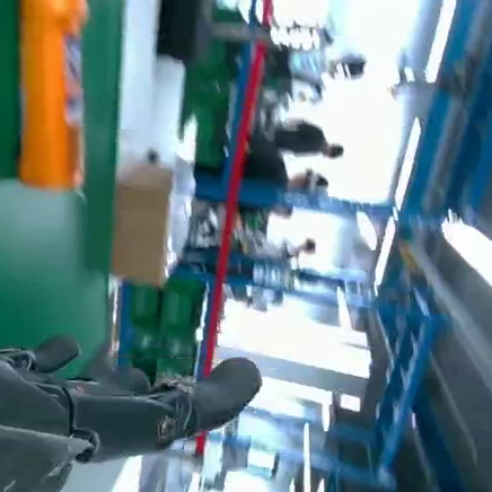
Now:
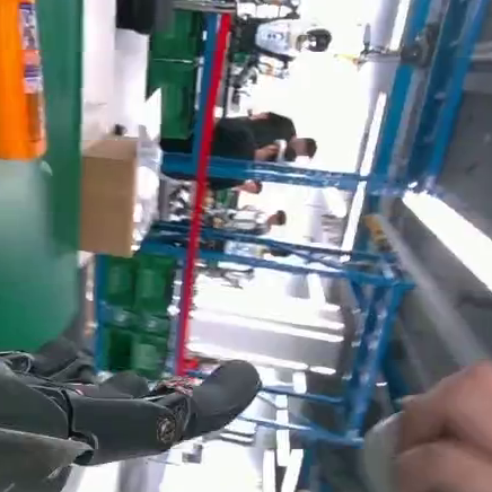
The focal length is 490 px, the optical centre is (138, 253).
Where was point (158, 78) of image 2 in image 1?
[192, 102]
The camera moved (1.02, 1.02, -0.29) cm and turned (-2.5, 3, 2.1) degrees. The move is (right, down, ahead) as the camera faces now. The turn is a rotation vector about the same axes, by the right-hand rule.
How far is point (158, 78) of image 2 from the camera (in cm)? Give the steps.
In image 1: (192, 102)
Lens distortion: small
Without the rotation = (192, 102) rotated by (2.5, -3, -2.1) degrees = (161, 77)
Parallax in x = 161 - 158 = 3 px, too small to triangulate
Estimated depth ≈ 258.4 cm
